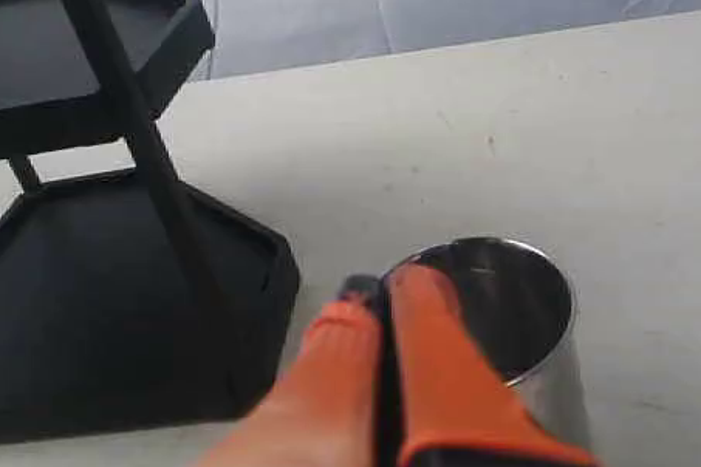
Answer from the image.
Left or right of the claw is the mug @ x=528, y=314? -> From what I can see, right.
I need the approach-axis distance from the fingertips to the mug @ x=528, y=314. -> 16.5 cm.
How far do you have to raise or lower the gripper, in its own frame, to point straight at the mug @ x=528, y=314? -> Go 10.9 cm down.
